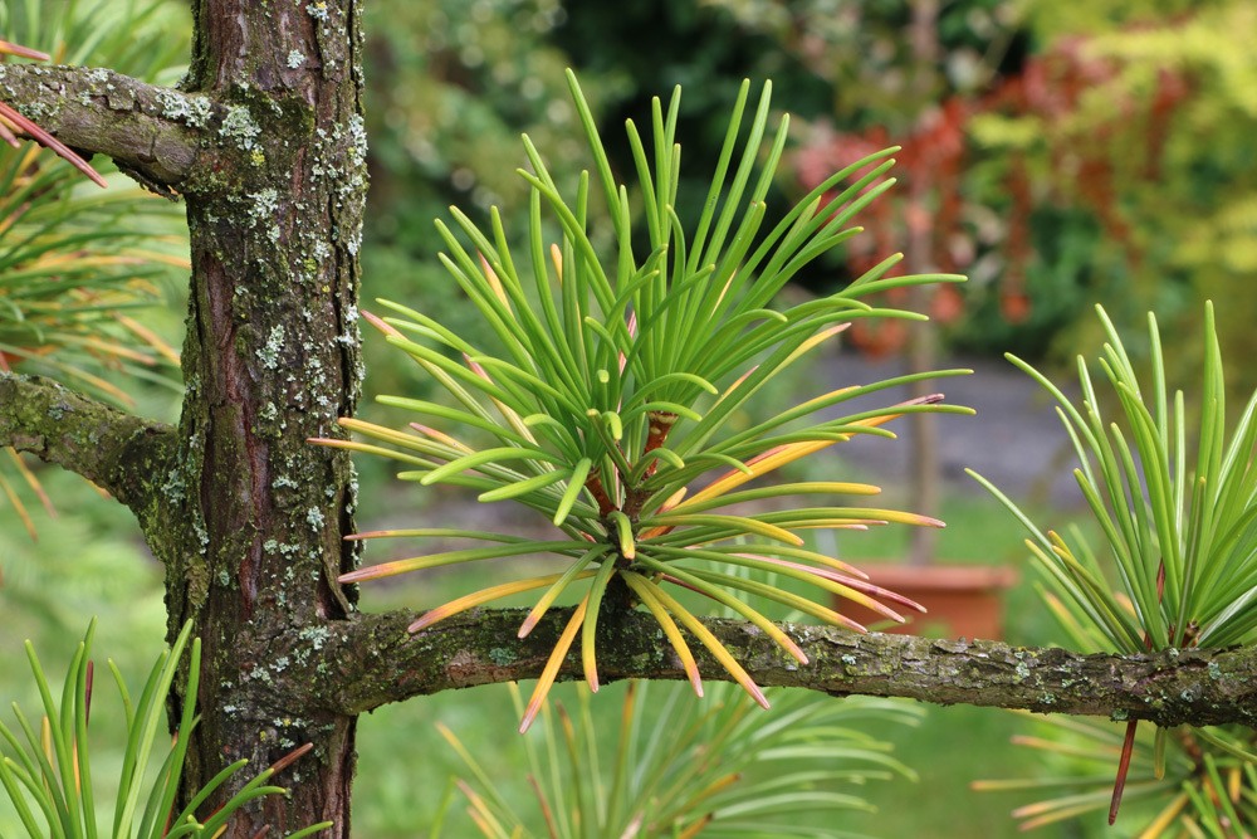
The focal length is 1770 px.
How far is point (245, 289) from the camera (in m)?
1.858
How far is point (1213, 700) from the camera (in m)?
1.825
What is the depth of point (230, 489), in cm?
186.5
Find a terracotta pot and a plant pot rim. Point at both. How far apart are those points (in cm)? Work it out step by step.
Terracotta pot: at (942, 599), depth ≈ 411.5 cm
Plant pot rim: at (942, 576), depth ≈ 410.2 cm
Offset in the image plane ≈ 5.4 cm
Depth offset = 411.5 - 410.2 = 1.3 cm
Distance = √(offset in the image plane² + depth offset²) = √(5.4² + 1.3²) = 5.6 cm
